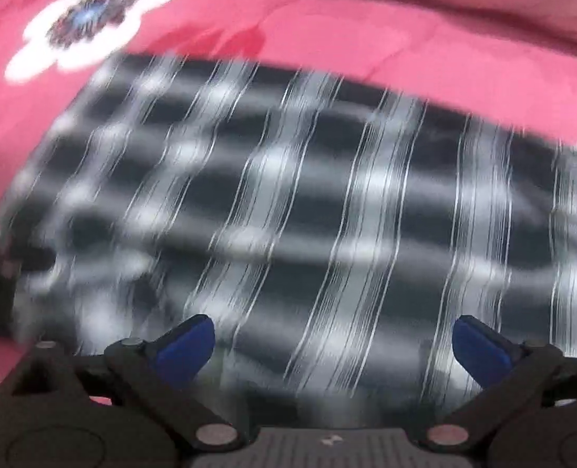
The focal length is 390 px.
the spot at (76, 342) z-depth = 20.4 cm.
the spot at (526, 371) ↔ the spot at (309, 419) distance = 13.3 cm.
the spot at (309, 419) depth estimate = 18.1 cm.
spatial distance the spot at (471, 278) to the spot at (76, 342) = 23.4 cm.
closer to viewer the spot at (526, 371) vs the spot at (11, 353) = The spot at (526, 371).
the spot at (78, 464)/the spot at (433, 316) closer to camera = The spot at (78, 464).
